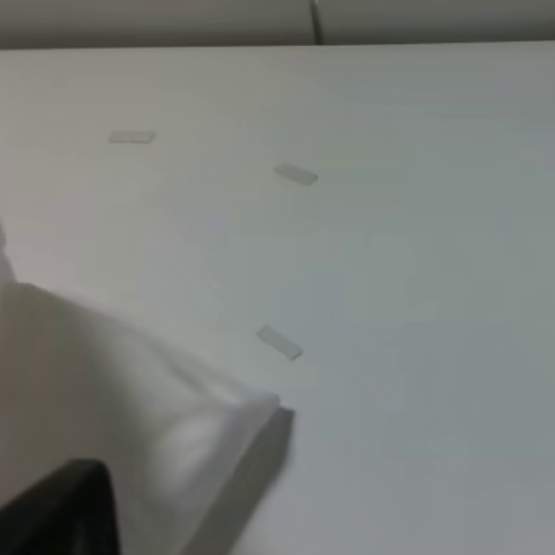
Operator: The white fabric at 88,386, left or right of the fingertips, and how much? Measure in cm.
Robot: left: 15.0cm
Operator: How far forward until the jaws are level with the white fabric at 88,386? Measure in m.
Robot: about 0.248m
